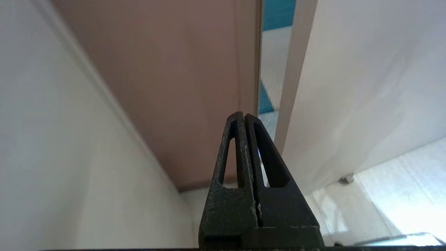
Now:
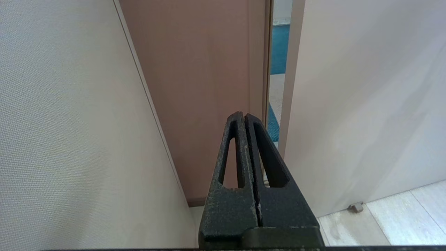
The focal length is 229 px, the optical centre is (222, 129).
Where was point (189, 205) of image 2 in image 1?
[180, 192]
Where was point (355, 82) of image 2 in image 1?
[362, 77]
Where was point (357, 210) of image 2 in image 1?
[348, 181]
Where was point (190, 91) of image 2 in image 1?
[168, 87]
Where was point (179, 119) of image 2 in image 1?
[158, 116]
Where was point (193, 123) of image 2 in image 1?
[176, 118]
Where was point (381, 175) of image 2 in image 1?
[373, 150]
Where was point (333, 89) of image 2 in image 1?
[337, 87]
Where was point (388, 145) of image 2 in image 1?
[386, 127]
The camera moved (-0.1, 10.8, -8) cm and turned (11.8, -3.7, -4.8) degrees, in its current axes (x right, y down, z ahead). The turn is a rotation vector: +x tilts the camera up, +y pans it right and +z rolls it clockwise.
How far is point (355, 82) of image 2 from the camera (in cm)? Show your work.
In image 1: (362, 77)
Lens distortion: small
With the camera's turn undone = (362, 77) rotated by (-11.8, 3.7, 4.8) degrees = (382, 136)
Shift in y = 136 - 82 = 54 px
Pixels from centre = 136 - 129 = 7 px
Depth = (focal length * move down - pixels from centre * move ahead) / shift = (229 * 10.8 - 7 * (-8)) / 54 = (2473.2 - (-56)) / 54 = 2529.2 / 54 = 46.8 cm
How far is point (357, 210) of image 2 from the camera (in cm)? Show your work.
In image 1: (348, 181)
Lens distortion: small
With the camera's turn undone = (348, 181) rotated by (-11.8, 3.7, 4.8) degrees = (372, 250)
Shift in y = 250 - 210 = 40 px
Pixels from centre = 250 - 129 = 121 px
Depth = (focal length * move down - pixels from centre * move ahead) / shift = (229 * 10.8 - 121 * (-8)) / 40 = (2473.2 - (-968)) / 40 = 3441.2 / 40 = 86.0 cm
